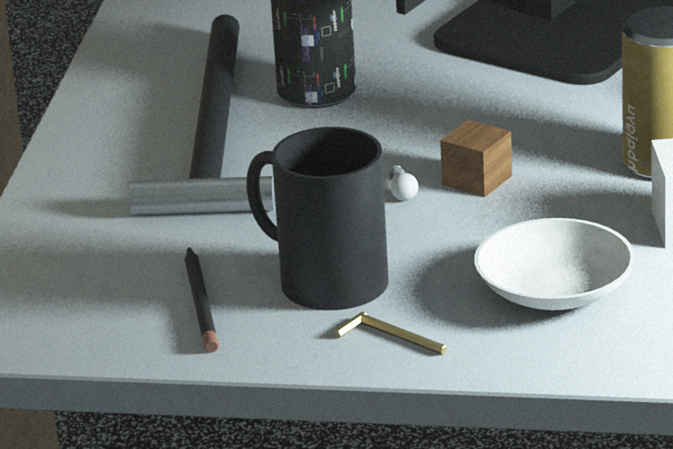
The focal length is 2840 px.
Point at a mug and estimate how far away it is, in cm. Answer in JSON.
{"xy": [326, 216], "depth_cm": 202.2}
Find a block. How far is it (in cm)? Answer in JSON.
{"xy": [476, 158], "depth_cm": 218.3}
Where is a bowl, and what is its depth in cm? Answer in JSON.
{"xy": [554, 262], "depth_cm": 209.4}
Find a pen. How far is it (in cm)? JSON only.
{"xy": [201, 302], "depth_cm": 205.9}
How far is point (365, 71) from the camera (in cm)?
239.8
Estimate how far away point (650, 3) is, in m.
2.460
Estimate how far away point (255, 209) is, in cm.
210.5
